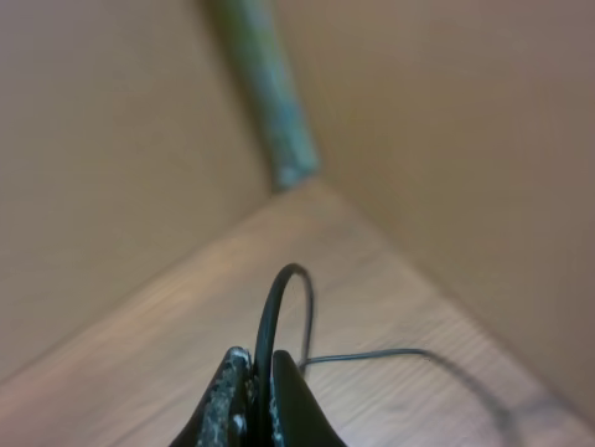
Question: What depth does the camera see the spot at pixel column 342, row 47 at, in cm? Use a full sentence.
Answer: The spot at pixel column 342, row 47 sits 33.6 cm from the camera.

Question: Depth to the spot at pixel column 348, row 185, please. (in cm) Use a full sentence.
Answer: In camera coordinates, the spot at pixel column 348, row 185 has a depth of 52.4 cm.

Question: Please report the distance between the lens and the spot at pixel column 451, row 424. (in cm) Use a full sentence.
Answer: The distance from the camera to the spot at pixel column 451, row 424 is 38.1 cm.

